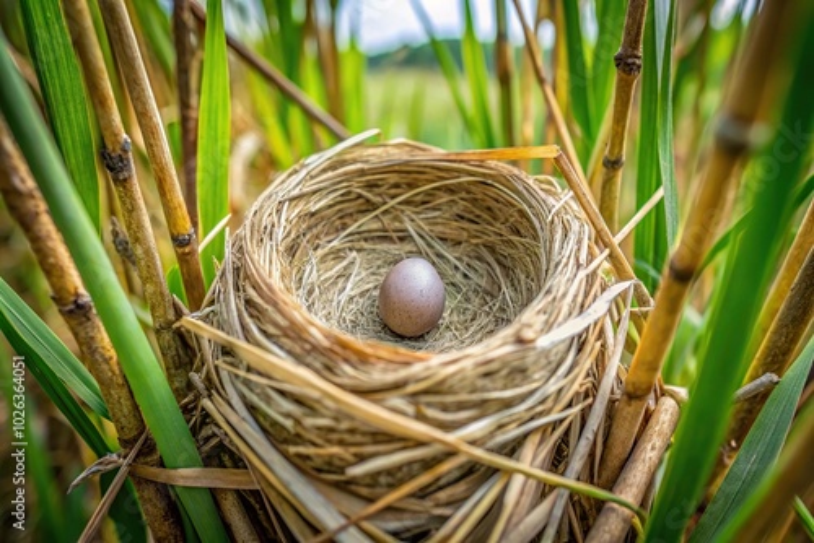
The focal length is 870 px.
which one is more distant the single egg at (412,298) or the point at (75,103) The single egg at (412,298).
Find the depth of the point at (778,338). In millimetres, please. Approx. 155 mm.
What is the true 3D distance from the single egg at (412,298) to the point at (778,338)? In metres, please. Approx. 0.083 m.
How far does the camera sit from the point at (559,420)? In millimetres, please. Approx. 149 mm.
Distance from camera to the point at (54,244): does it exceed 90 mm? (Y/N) Y.
